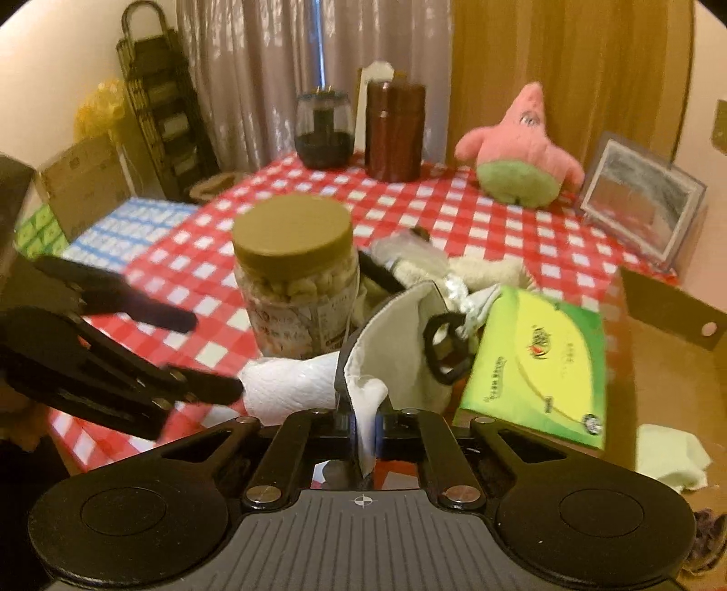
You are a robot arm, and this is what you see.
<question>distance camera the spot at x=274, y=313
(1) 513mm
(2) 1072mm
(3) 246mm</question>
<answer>(3) 246mm</answer>
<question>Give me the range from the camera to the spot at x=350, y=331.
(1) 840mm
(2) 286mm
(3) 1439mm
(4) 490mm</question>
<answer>(2) 286mm</answer>
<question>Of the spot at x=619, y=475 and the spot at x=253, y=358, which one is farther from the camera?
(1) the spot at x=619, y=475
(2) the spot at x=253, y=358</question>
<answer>(2) the spot at x=253, y=358</answer>
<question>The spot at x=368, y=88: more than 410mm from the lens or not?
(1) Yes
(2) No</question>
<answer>(1) Yes</answer>
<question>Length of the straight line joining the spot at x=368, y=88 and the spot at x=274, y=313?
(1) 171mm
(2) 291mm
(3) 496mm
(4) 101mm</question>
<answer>(3) 496mm</answer>
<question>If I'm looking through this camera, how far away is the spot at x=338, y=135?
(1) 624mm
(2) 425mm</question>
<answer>(1) 624mm</answer>
